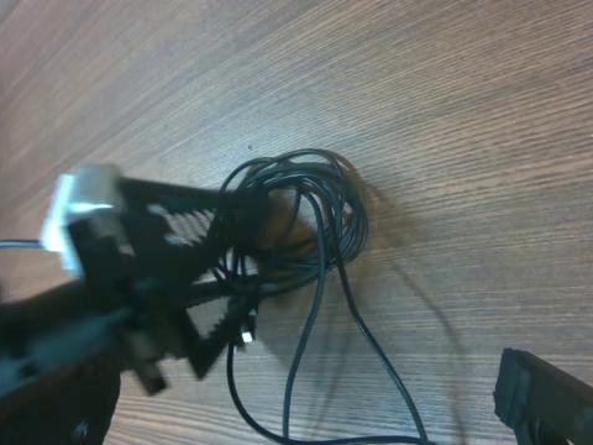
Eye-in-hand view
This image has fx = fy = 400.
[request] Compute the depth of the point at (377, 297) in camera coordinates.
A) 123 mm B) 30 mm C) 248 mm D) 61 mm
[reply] C) 248 mm
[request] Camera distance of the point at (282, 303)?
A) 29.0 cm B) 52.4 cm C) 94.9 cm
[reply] A) 29.0 cm
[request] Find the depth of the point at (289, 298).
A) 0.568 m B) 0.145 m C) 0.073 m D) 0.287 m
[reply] D) 0.287 m
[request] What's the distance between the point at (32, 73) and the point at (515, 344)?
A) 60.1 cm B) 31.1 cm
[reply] A) 60.1 cm
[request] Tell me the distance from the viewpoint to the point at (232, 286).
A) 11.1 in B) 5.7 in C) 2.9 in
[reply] A) 11.1 in
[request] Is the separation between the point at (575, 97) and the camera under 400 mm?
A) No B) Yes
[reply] B) Yes
